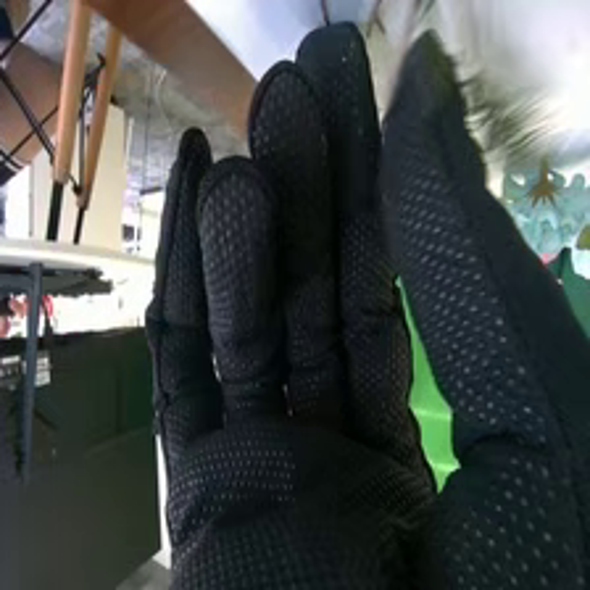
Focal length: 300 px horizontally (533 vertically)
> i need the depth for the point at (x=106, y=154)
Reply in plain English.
About 80.3 inches.
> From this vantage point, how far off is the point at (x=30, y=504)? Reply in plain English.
27.6 inches.
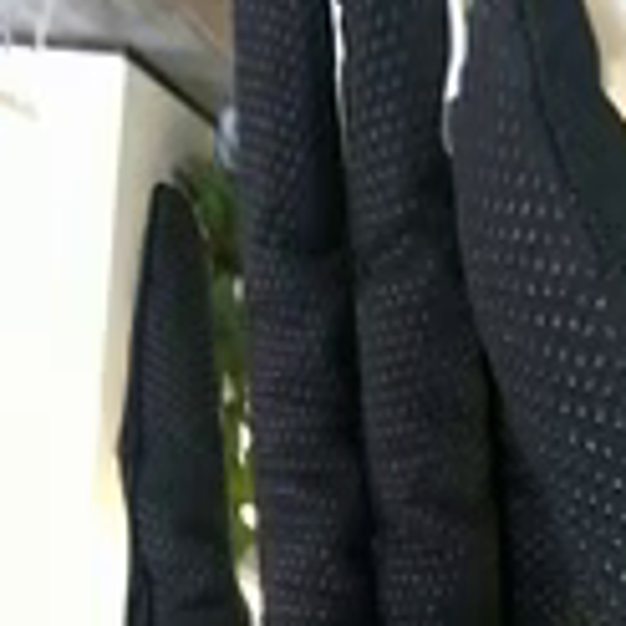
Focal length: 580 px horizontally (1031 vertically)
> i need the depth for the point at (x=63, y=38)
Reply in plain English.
About 125.4 inches.
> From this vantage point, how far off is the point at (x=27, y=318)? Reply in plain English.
126.9 inches.
